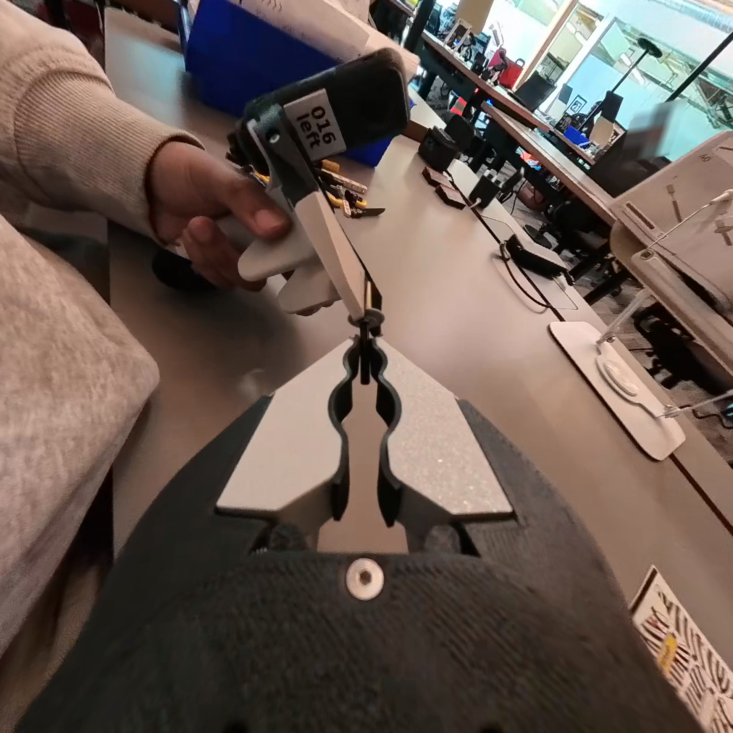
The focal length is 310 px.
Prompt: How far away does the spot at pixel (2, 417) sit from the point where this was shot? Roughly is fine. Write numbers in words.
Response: Four inches

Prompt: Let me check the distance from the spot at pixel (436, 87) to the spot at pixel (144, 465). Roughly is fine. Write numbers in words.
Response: One hundred fifty-five inches

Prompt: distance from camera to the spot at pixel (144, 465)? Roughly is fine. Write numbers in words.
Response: Six inches

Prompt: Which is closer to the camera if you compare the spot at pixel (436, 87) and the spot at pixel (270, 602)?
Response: The spot at pixel (270, 602)

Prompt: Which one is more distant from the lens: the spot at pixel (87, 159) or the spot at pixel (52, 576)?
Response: The spot at pixel (87, 159)

